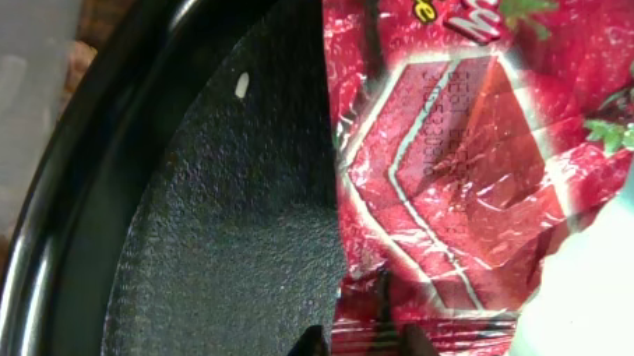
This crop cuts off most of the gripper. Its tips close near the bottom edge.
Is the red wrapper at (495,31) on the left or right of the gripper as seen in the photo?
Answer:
I'm going with right.
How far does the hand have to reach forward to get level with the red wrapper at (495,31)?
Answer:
10 millimeters along the approach axis.
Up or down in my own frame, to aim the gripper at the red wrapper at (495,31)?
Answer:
It's up in the gripper's frame.
